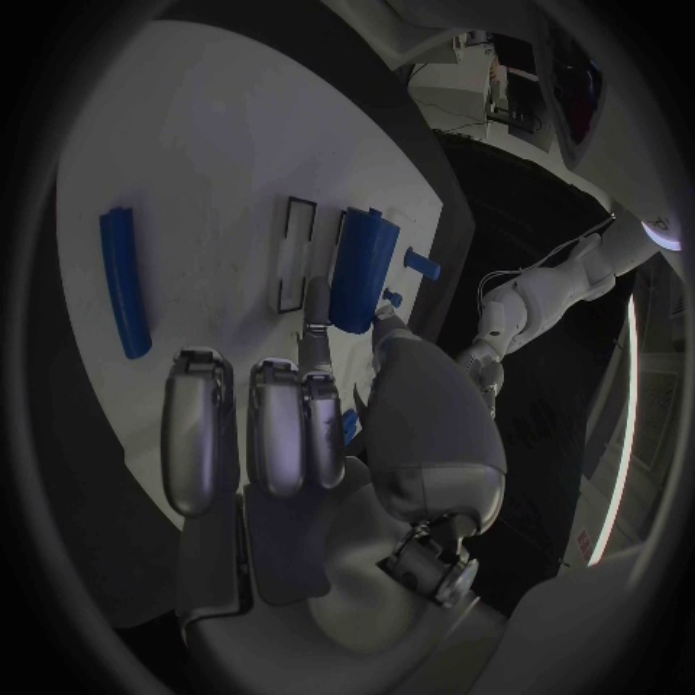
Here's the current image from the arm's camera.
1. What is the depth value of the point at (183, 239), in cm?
roughly 6.9 centimeters
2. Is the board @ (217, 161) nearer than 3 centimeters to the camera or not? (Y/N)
N
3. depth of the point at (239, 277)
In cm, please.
roughly 10.0 centimeters
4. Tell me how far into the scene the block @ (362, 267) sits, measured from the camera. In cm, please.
roughly 10.8 centimeters
